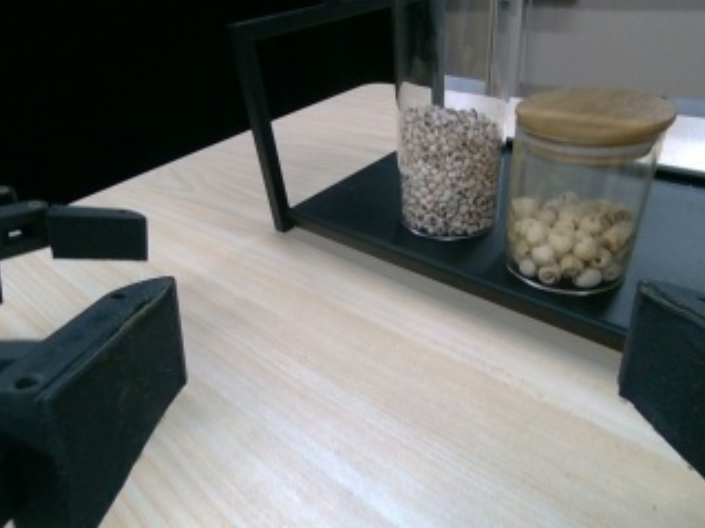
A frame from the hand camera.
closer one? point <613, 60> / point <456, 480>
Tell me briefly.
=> Point <456, 480>, it seems.
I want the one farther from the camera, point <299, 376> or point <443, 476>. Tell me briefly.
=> Looks like point <299, 376>.
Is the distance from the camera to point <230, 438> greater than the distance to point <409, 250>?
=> no
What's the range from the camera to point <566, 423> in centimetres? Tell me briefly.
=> About 18.7 cm.
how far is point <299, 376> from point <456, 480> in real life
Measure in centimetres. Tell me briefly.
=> Best guess: 8.4 cm.
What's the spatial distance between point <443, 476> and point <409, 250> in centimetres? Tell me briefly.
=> 13.9 cm or so.
